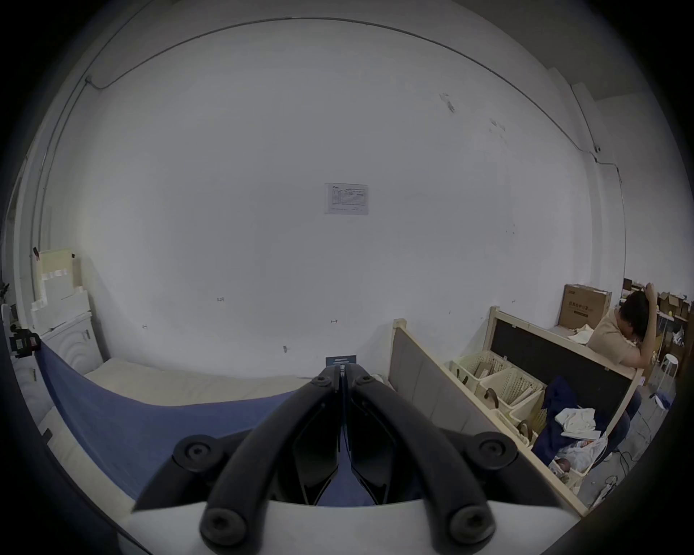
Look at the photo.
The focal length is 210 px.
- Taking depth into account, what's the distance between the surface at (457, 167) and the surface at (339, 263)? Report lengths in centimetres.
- 100.7 centimetres
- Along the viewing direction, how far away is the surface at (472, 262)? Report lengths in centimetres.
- 122.9 centimetres
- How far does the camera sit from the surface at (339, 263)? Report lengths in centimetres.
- 105.9 centimetres
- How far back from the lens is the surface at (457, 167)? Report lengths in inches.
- 43.4 inches
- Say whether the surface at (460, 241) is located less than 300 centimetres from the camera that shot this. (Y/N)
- Y
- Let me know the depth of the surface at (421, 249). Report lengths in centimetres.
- 113.8 centimetres
